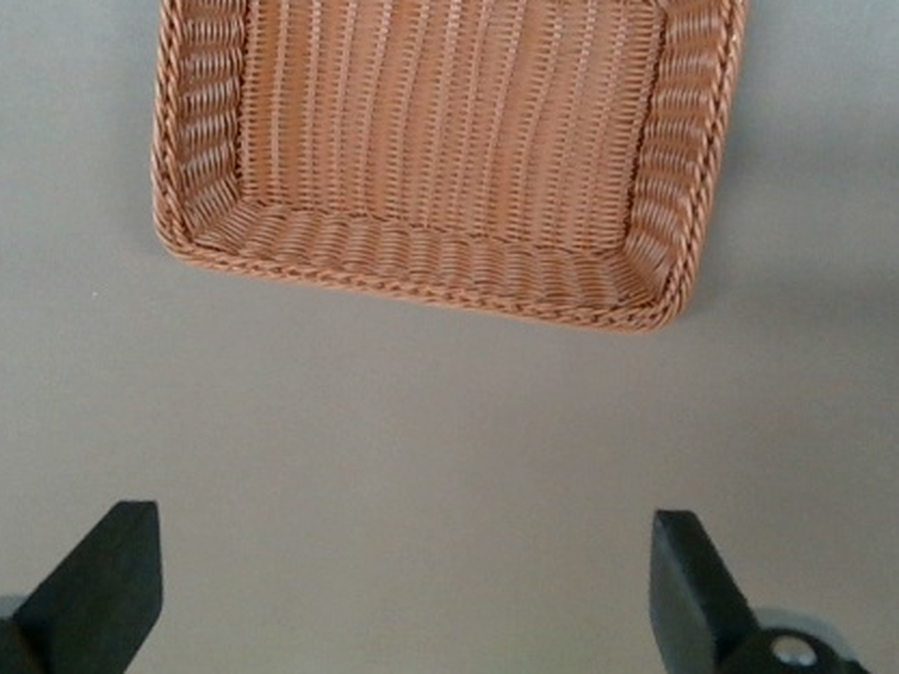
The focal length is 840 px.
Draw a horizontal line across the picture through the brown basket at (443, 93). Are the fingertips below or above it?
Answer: below
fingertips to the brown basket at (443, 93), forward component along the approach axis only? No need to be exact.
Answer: 40 centimetres
